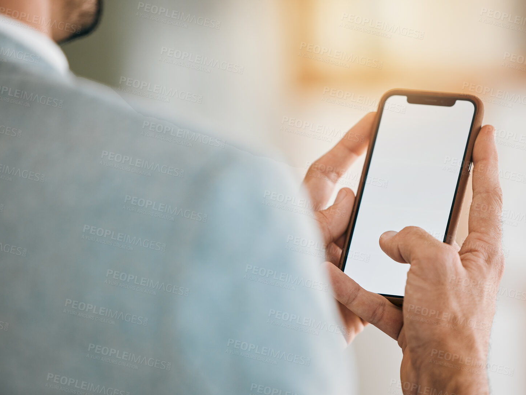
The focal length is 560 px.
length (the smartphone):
14.0 centimeters.
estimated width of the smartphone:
6.9 centimeters.
